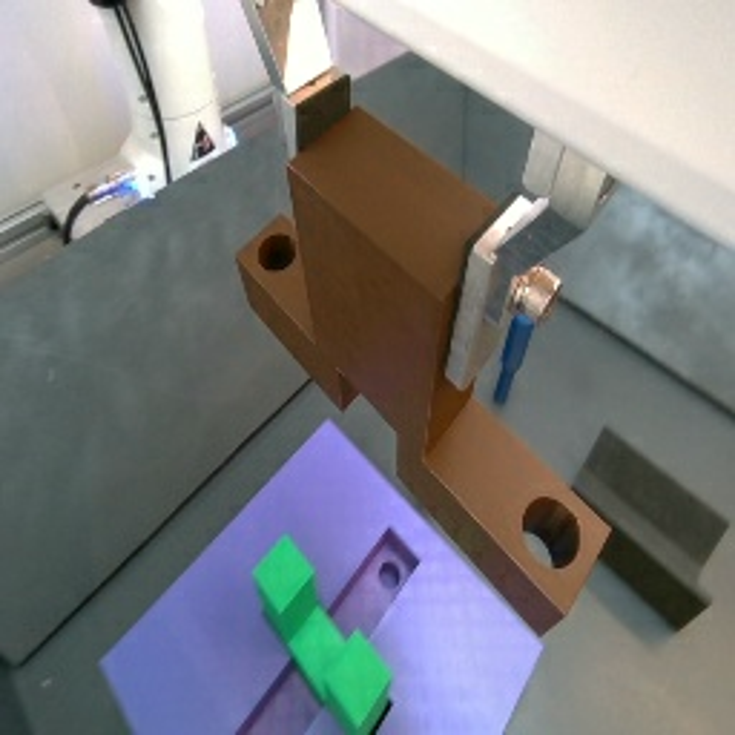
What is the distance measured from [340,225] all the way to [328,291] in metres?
0.03

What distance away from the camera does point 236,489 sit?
0.46 meters

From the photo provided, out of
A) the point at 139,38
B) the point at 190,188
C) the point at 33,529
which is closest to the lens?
the point at 33,529

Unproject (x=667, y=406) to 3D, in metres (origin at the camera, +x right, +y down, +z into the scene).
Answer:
(0.361, 0.031, 0.521)

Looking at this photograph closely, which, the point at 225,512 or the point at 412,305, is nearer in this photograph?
the point at 412,305

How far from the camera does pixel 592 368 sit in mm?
549

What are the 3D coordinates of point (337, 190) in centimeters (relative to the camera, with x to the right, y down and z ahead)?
(-0.7, -4.4, 14.6)

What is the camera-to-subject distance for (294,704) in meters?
0.33

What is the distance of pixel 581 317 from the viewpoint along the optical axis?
59.4cm

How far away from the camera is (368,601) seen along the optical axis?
1.208 ft

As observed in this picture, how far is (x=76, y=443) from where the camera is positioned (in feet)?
1.28

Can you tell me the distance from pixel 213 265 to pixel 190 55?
215 mm

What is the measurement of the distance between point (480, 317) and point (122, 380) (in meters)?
0.38

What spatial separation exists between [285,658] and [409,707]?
0.09 m

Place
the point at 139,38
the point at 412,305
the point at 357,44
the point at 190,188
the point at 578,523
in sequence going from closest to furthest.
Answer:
the point at 412,305
the point at 578,523
the point at 190,188
the point at 139,38
the point at 357,44

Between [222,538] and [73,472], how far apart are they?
142mm

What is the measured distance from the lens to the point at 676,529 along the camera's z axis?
1.395ft

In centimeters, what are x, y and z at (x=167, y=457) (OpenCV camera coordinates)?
(-18.5, 6.3, 43.3)

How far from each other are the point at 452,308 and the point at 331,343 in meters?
0.08

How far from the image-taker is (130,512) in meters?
0.41

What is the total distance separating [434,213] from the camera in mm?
140

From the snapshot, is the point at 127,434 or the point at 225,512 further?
the point at 225,512

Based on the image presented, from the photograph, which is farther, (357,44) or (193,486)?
(357,44)
